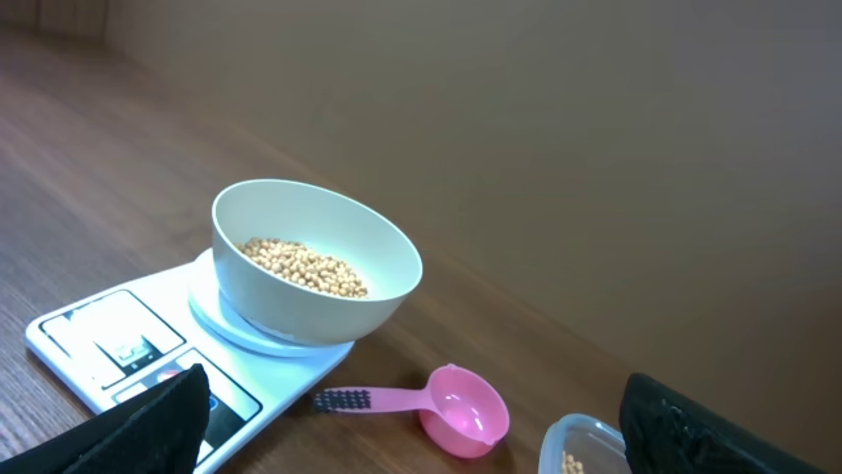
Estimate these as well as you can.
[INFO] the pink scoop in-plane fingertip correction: 4 centimeters right, 21 centimeters down.
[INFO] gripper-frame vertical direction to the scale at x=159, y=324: Down.
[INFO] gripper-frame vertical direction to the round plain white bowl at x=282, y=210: Down.
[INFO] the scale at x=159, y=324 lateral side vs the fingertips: Left.
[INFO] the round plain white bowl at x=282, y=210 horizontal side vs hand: Left.
